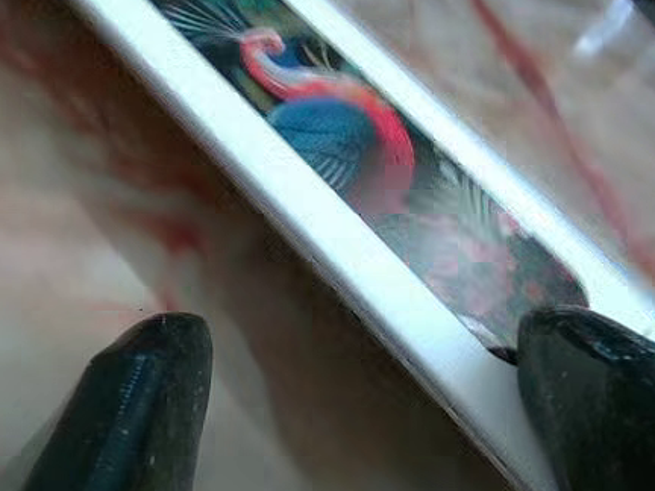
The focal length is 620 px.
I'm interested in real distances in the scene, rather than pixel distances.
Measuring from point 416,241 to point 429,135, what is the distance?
0.132 feet

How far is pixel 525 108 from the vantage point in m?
0.276

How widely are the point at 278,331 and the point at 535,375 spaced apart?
6.0 centimetres

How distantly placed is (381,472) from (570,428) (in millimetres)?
51

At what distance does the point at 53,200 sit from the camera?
0.139 metres

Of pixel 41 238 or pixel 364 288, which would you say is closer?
pixel 364 288

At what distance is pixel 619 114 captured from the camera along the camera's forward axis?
0.313 metres

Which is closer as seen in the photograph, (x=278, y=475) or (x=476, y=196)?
(x=278, y=475)

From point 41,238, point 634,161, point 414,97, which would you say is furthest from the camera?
point 634,161

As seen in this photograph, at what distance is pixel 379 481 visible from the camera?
12.1 cm

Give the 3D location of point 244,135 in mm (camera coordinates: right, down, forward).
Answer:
(-16, -21, 120)

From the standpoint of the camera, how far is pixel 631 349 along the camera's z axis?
0.242ft

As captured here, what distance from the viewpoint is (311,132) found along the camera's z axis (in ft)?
0.422

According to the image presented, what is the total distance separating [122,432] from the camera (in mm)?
61

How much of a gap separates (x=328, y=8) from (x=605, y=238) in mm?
134

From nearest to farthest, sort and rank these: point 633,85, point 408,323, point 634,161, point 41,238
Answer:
1. point 408,323
2. point 41,238
3. point 634,161
4. point 633,85

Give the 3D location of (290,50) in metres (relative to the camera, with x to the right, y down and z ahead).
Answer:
(-0.009, -0.045, 0.148)

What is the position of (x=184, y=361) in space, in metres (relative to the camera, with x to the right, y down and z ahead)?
(-0.019, 0.015, 0.080)

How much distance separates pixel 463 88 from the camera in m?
0.266

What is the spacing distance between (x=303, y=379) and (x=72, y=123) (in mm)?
87

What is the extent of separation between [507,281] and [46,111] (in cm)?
11.8

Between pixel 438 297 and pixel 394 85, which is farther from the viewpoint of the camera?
pixel 394 85

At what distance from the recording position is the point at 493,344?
0.351 feet
